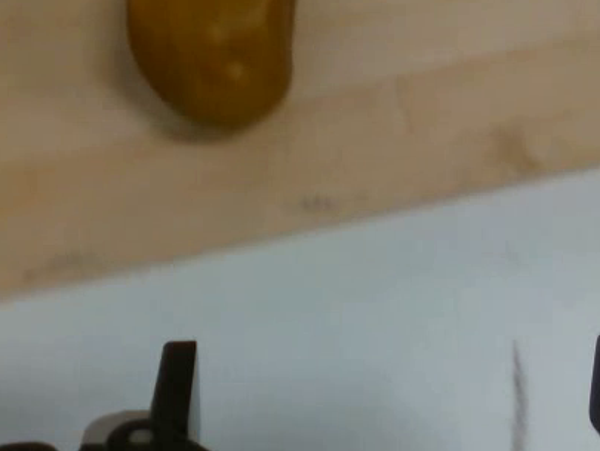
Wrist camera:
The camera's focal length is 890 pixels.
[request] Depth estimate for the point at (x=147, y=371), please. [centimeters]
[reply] 30.3 cm
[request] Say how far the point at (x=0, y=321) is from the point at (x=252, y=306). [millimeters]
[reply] 89 mm
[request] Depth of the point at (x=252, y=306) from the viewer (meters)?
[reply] 0.309 m
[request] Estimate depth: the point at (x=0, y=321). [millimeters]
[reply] 308 mm
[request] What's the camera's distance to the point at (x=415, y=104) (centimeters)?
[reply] 32.7 cm
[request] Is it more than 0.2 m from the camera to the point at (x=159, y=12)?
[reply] yes
